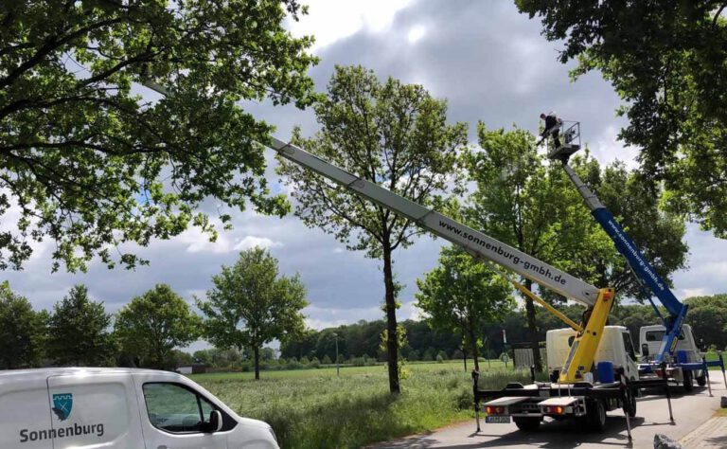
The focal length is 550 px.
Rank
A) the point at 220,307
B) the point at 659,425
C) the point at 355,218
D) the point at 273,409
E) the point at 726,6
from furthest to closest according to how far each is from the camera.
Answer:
the point at 220,307, the point at 355,218, the point at 273,409, the point at 659,425, the point at 726,6

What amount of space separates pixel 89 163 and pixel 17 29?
5209 mm

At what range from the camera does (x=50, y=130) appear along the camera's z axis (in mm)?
13625

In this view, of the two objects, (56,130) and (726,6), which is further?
(56,130)

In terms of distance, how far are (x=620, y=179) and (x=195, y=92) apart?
4044 centimetres

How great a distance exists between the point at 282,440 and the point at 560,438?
581 centimetres

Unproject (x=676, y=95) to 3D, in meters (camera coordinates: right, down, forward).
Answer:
(6.54, -2.70, 11.45)

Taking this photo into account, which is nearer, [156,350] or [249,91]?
[249,91]

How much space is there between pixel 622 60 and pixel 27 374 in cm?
958

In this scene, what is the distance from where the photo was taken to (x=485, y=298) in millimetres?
35375

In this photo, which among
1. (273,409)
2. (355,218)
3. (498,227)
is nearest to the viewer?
(273,409)

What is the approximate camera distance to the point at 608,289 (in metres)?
13.6

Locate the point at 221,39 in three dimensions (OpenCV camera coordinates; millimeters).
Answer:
(-3009, -3908, 11578)

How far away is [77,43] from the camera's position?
11438 mm

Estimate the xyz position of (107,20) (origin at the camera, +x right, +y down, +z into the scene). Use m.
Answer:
(-5.14, -4.10, 11.02)

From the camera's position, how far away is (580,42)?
938cm

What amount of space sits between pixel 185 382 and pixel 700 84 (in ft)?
31.8

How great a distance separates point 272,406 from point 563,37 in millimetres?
14136

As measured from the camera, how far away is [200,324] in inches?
2082

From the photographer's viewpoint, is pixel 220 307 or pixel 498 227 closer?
pixel 498 227

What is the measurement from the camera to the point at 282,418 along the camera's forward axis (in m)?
12.5

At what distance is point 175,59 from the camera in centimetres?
1148

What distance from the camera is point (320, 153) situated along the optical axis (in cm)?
2055
